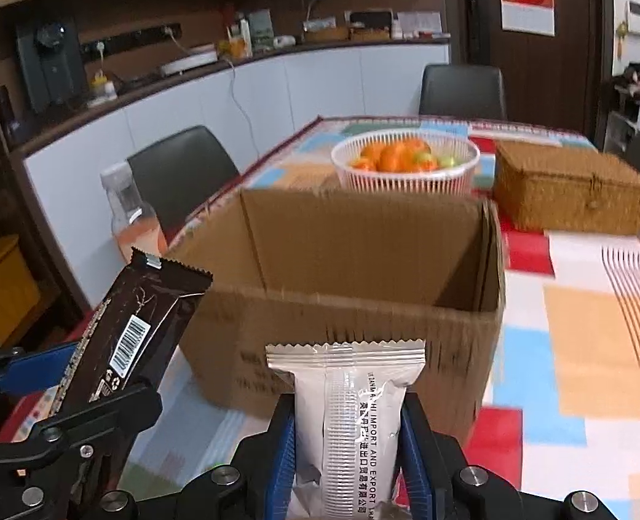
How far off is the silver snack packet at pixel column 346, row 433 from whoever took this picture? roughly 9.4 centimeters
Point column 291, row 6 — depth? roughly 196.4 centimeters
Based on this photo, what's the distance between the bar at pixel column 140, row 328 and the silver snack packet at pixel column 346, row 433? roughly 9.7 centimeters
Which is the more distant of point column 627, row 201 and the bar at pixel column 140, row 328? point column 627, row 201
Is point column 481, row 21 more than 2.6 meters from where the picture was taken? no
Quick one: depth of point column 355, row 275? roughly 36.5 centimeters
